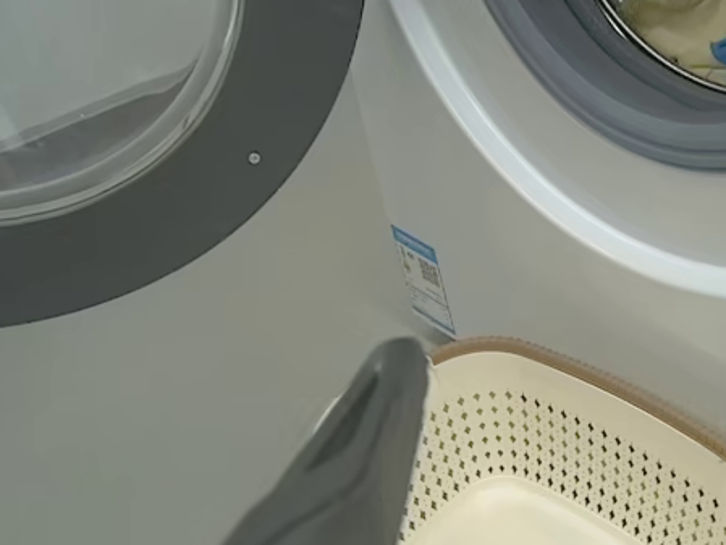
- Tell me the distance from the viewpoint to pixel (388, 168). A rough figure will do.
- roughly 72 cm
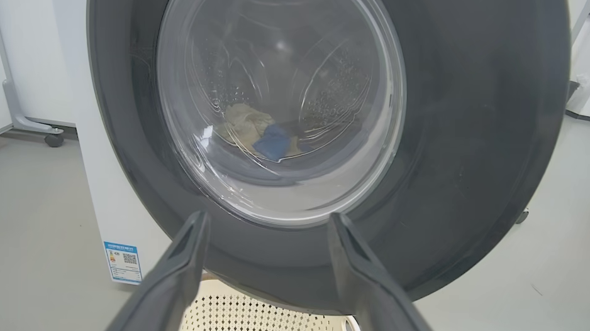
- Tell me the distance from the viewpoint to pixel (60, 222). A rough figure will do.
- roughly 76 cm
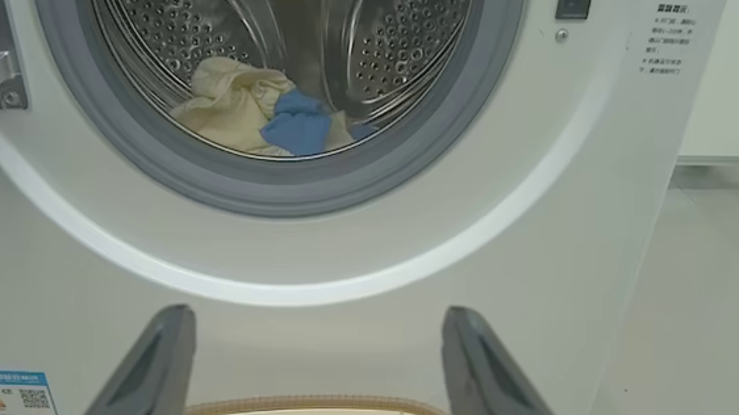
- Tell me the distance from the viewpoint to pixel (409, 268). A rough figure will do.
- roughly 54 cm
